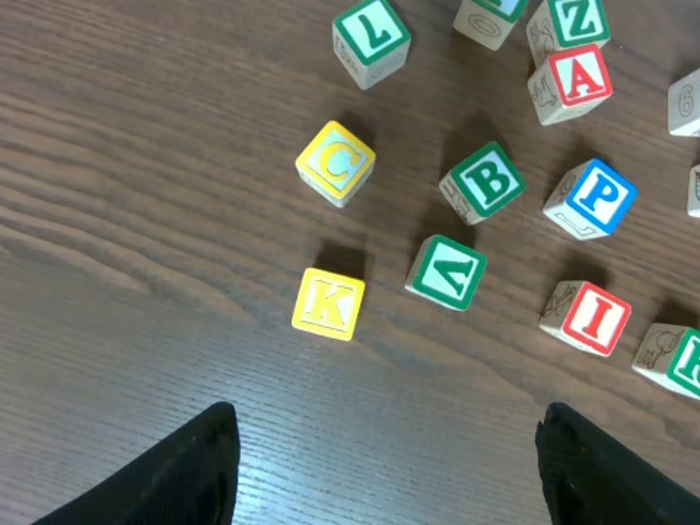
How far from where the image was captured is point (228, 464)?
92mm

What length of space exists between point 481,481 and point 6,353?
0.863ft

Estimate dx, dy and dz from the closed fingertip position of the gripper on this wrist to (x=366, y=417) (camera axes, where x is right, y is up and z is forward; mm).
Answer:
(3, -51, 163)

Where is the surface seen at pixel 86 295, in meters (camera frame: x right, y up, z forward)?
(-0.139, -0.017, 0.261)

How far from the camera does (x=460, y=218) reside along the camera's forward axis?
0.866 feet

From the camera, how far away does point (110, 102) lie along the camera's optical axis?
0.267m

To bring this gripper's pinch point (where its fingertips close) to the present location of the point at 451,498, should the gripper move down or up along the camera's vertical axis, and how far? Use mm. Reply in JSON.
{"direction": "down", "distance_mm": 96}

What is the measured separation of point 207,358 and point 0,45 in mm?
202

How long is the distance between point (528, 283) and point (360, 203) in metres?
0.105

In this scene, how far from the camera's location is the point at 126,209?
0.264m

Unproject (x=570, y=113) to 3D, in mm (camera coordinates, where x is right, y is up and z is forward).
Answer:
(121, 82, 250)

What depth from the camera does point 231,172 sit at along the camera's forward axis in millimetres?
265

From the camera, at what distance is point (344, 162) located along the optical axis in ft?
0.769

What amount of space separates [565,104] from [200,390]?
0.244 meters

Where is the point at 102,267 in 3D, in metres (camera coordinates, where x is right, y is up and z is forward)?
(-0.131, -0.003, 0.262)

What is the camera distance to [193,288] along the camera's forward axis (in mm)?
262

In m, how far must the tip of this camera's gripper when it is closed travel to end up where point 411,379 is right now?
0.170

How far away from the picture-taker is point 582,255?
26.3 cm

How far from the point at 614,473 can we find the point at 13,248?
29.4 centimetres

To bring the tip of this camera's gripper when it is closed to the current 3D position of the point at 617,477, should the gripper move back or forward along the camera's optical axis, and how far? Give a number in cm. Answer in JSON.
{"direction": "back", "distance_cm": 3.3}

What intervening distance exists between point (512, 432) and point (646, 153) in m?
0.181

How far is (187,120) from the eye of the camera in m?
0.266
